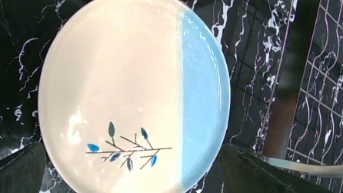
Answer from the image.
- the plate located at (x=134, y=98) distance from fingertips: 135 mm
